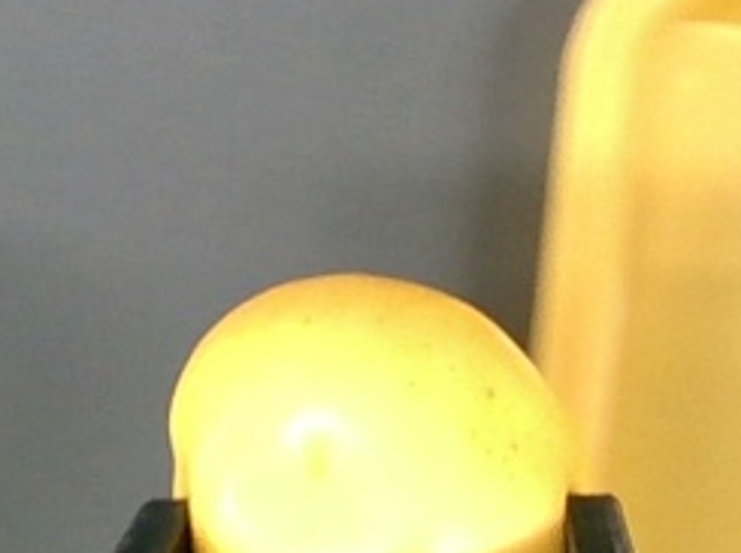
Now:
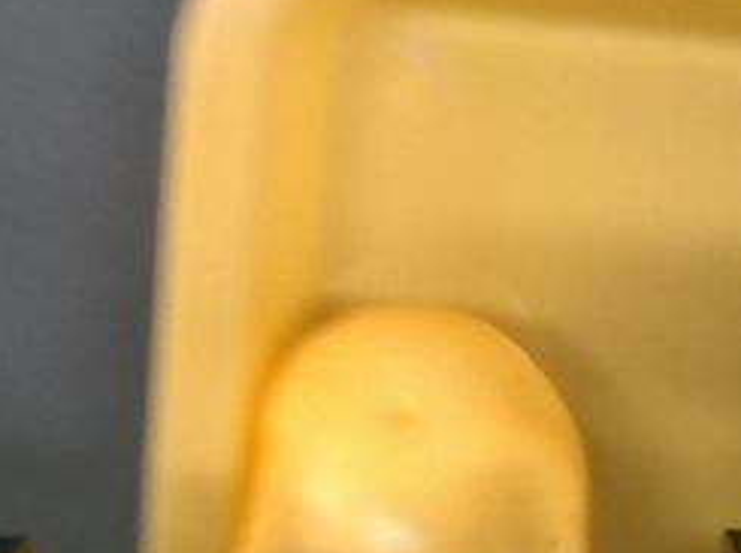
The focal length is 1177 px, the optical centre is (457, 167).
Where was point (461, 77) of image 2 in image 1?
[729, 64]
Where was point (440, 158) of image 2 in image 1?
[715, 121]
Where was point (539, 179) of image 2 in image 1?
out of view
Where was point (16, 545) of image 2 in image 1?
on the gripper
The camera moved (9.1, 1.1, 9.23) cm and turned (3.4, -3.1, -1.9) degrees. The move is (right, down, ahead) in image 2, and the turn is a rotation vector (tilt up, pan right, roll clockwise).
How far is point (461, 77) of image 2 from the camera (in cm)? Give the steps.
Same point in image 1: (729, 64)
Lens distortion: small
With the camera's turn undone = (729, 64) rotated by (-3.4, 3.1, 1.9) degrees = (798, 143)
Disparity in x = 798 − 461 = 337 px
Pixels from centre = 798 − 457 = 341 px
Depth = (focal length × move right − pixels from centre × move ahead) / disparity = (1177 × 9.1 − 341 × 9.23) / 337 = (10710.7 − 3147.43) / 337 = 7563.27 / 337 = 22.4 cm
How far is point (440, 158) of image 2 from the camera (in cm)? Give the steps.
Same point in image 1: (715, 121)
Lens distortion: small
With the camera's turn undone = (715, 121) rotated by (-3.4, 3.1, 1.9) degrees = (783, 200)
Disparity in x = 783 − 440 = 343 px
Pixels from centre = 783 − 457 = 326 px
Depth = (focal length × move right − pixels from centre × move ahead) / disparity = (1177 × 9.1 − 326 × 9.23) / 343 = (10710.7 − 3008.98) / 343 = 7701.72 / 343 = 22.5 cm
